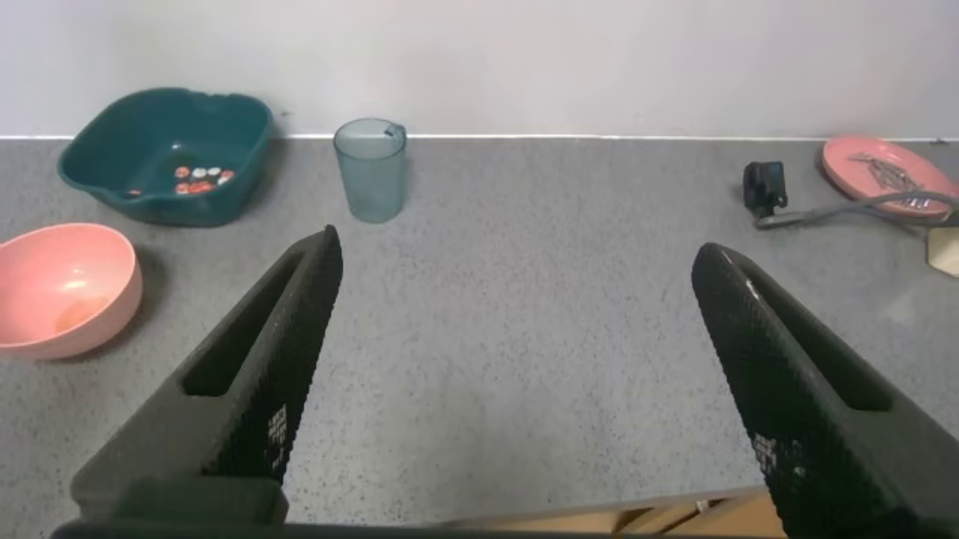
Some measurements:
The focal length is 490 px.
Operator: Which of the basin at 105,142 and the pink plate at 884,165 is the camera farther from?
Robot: pink plate
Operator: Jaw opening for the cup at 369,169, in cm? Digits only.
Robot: 7.7
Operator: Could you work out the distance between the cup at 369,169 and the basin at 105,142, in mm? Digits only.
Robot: 342
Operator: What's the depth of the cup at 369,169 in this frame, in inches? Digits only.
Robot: 22.0
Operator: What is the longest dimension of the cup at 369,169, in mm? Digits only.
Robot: 128
